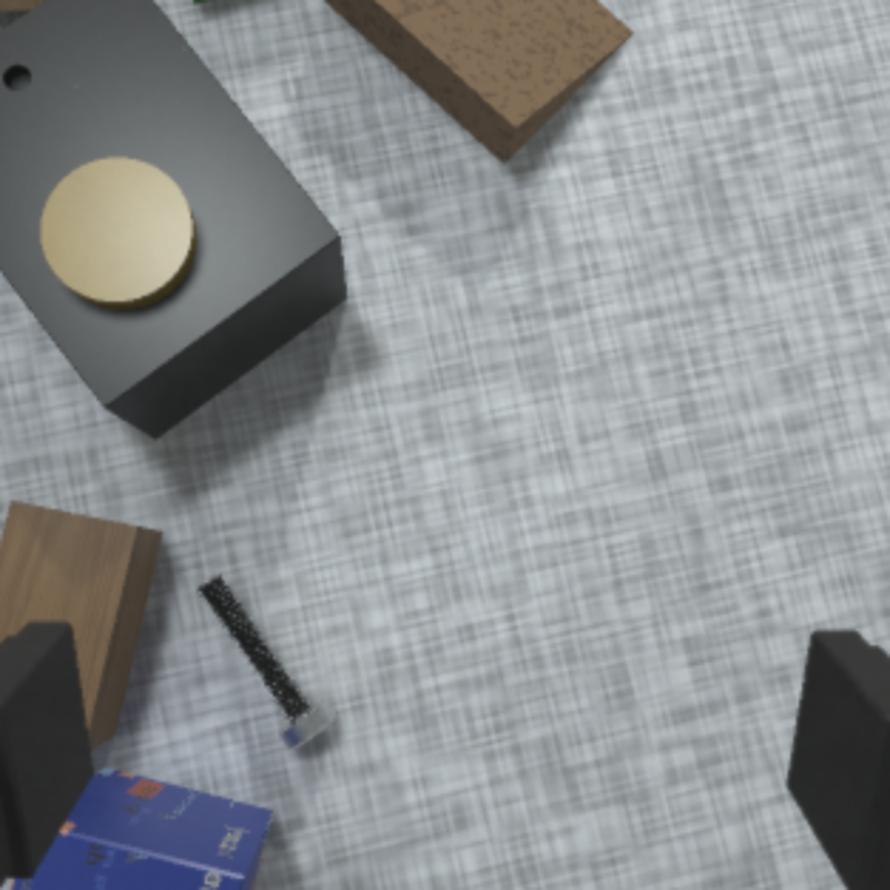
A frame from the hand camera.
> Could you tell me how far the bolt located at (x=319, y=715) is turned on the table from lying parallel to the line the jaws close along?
54°.
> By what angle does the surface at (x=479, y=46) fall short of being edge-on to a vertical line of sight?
70°.
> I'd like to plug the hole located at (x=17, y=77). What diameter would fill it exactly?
0.8 cm.
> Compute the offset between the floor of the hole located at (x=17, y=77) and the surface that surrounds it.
0.5 cm.
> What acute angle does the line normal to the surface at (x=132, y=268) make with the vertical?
0°.
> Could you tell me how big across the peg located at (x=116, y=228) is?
4.2 cm.
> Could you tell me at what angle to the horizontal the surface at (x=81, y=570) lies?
0°.
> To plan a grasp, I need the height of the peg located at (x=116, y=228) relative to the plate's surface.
0.7 cm.
